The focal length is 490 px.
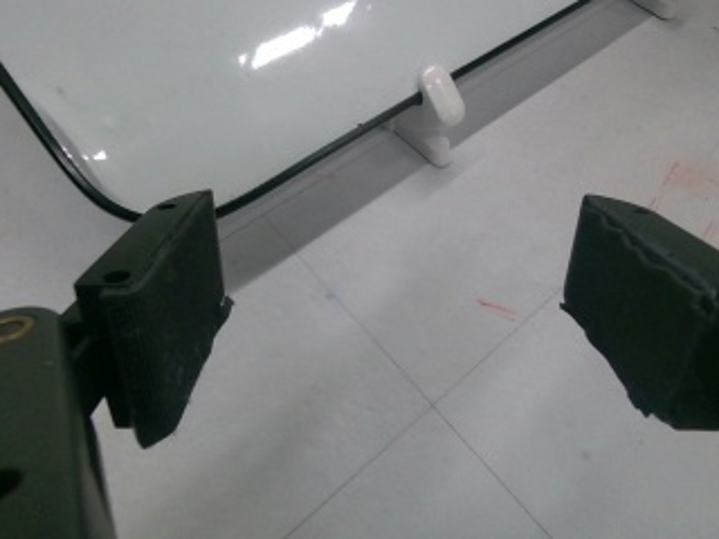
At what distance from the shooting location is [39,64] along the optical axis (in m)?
0.127

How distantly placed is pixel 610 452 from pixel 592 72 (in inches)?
7.05

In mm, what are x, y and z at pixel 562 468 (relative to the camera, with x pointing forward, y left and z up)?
(144, -61, -60)

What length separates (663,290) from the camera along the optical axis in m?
0.079

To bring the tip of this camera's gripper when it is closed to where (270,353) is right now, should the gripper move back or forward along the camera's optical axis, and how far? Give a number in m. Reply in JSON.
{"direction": "forward", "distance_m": 0.051}

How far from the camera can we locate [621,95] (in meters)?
0.227

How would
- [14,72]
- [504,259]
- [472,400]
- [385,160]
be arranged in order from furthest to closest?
1. [385,160]
2. [504,259]
3. [472,400]
4. [14,72]

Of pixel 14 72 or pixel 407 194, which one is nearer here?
pixel 14 72

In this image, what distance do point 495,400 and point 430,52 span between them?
12.4cm

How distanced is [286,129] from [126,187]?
0.050 metres

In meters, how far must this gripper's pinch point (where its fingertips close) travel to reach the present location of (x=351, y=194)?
0.089

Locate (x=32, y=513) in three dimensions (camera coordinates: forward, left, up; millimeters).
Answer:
(46, 31, -23)

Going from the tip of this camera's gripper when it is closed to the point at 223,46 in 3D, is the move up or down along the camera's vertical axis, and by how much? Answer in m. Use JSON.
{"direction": "up", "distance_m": 0.062}

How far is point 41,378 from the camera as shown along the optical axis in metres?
0.062

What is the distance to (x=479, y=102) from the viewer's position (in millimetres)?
221

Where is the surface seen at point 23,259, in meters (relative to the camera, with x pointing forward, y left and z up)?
(0.171, 0.118, 0.004)

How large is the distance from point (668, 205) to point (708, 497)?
11.1 centimetres

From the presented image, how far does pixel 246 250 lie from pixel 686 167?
0.189 metres

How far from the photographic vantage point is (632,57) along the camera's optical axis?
242 millimetres

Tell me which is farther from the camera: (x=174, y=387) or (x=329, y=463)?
(x=329, y=463)

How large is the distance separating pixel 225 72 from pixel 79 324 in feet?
0.323

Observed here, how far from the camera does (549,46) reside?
0.797 ft

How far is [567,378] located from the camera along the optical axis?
0.520 ft

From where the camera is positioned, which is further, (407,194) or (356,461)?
(407,194)

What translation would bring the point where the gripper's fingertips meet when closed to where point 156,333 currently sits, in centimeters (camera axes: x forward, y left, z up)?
(-3.2, 3.8, -1.4)

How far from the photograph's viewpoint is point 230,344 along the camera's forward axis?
0.523 ft

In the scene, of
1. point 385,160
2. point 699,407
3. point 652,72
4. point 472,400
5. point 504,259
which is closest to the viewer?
point 699,407
